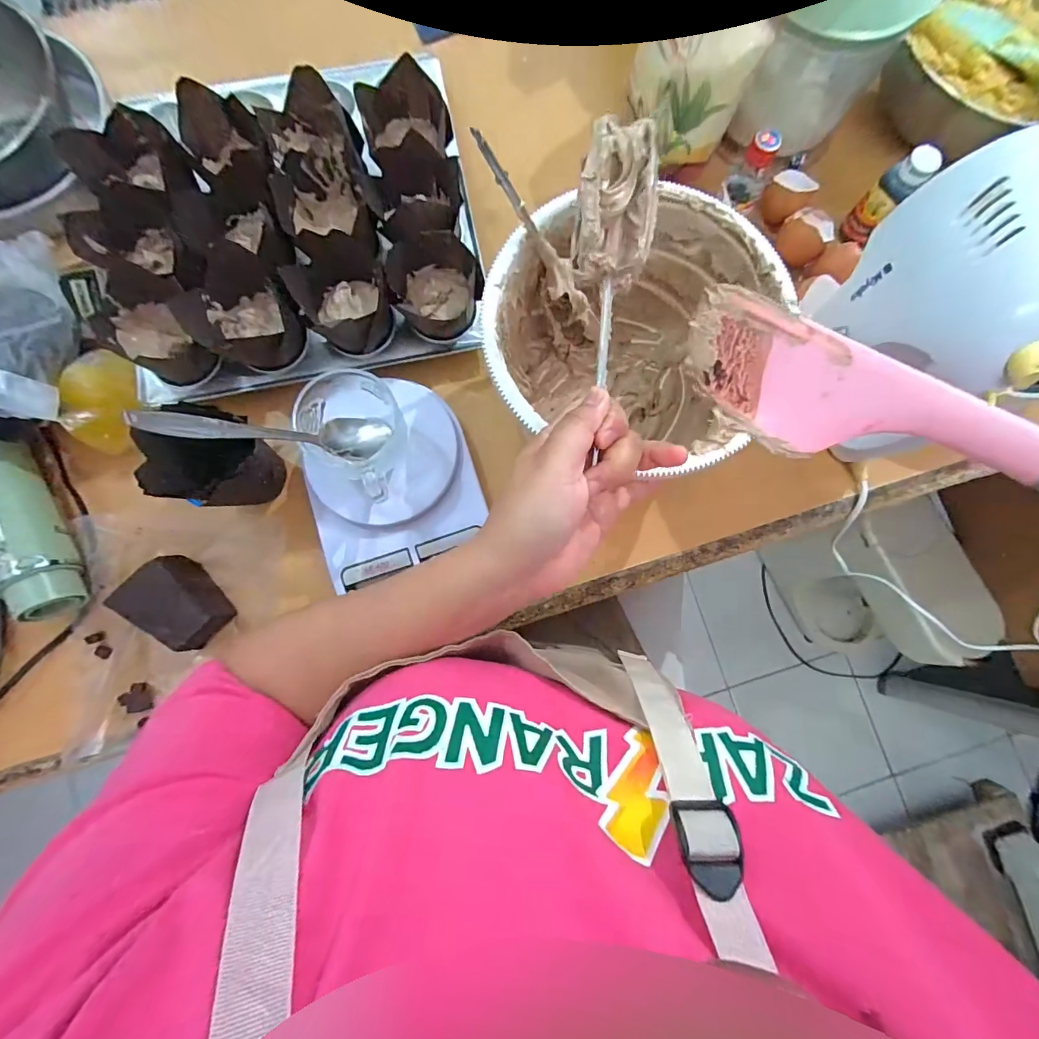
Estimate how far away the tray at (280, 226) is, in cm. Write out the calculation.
Edges: (66, 278), (467, 202)
Real size ≈ 34.7 cm
Size in pixels = √((467 - 66)² + (278 - 202)²) = 408 px
Focal length ≈ 460 px
Depth = focal length × real size / size in pixels = 460 × 34.7 / 408 = 39.1 cm
